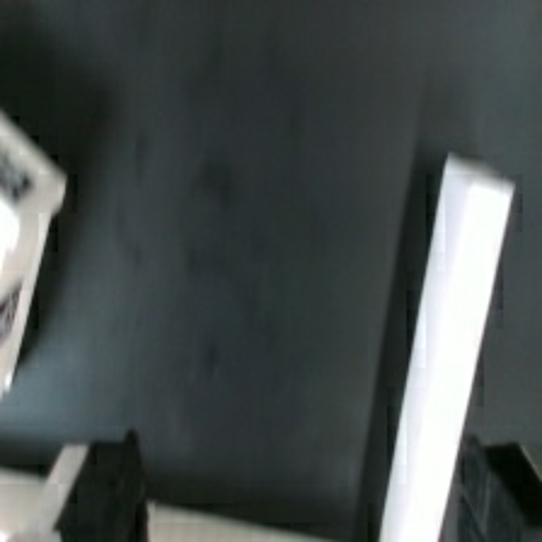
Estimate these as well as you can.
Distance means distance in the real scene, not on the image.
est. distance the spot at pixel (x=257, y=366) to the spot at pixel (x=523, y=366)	168 mm
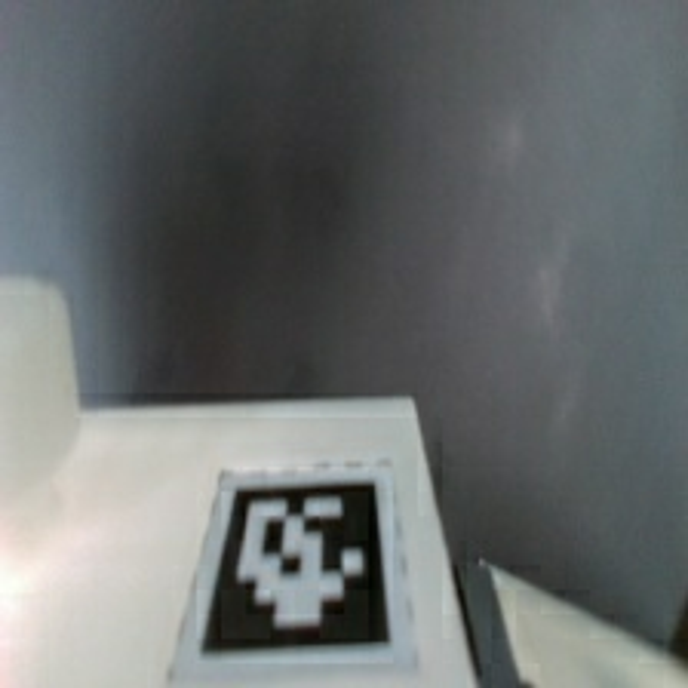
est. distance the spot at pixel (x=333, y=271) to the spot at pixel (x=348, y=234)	7 mm
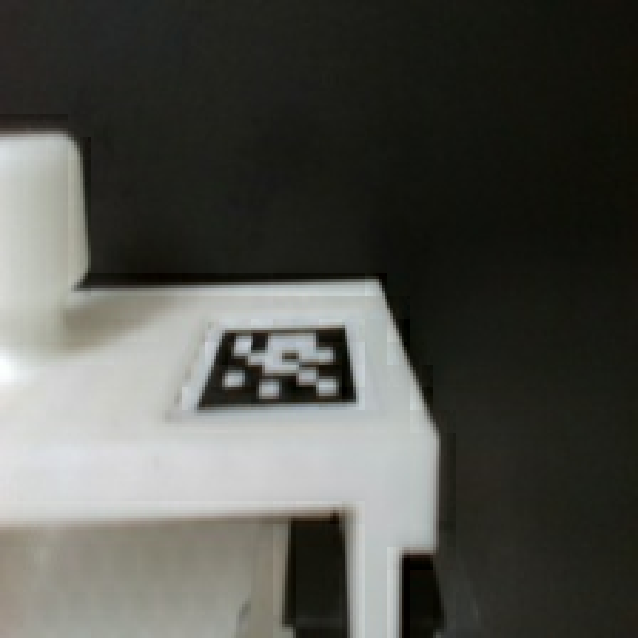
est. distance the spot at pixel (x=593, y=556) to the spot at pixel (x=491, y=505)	29 mm
